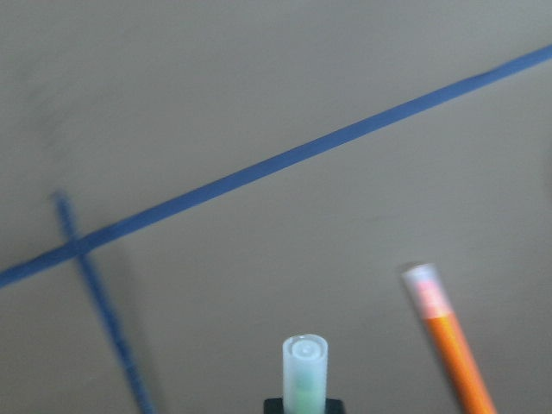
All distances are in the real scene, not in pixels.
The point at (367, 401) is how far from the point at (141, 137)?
0.242 meters.
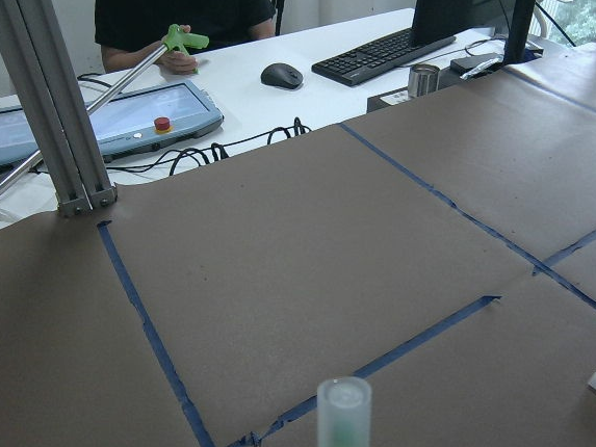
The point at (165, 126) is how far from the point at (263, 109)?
0.232 meters.
